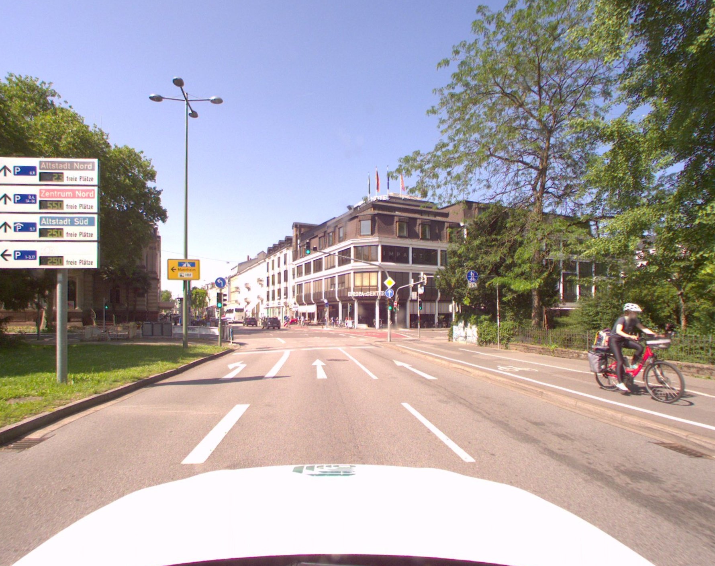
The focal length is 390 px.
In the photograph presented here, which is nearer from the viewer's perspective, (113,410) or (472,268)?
(113,410)

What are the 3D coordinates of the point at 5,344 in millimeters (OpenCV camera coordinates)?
(-14982, 2551, 14947)

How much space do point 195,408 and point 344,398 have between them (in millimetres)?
2732

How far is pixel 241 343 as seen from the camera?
25.0 meters

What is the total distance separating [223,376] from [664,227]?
522 inches

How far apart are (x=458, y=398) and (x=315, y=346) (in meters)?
15.1

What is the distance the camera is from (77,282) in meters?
39.3

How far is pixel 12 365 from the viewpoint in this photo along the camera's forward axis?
32.5 feet

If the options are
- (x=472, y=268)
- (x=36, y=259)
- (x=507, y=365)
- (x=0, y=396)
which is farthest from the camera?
(x=472, y=268)

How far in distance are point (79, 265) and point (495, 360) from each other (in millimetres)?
12762

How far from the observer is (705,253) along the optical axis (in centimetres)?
836

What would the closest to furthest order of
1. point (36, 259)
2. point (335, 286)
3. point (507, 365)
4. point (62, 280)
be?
point (36, 259) → point (507, 365) → point (62, 280) → point (335, 286)

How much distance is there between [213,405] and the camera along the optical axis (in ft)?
21.7

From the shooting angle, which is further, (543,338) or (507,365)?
(543,338)

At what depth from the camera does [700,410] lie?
6.43 metres

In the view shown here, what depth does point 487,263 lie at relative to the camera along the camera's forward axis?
2109 cm

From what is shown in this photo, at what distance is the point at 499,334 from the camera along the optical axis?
19.5 m

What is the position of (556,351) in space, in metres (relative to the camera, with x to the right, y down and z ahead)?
(7.46, 2.64, 15.52)

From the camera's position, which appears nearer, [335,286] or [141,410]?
[141,410]

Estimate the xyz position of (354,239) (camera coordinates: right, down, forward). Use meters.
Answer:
(-0.62, -5.29, 50.59)

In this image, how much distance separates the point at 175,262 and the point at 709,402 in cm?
1860

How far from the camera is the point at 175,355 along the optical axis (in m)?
14.4

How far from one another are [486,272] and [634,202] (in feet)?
25.2
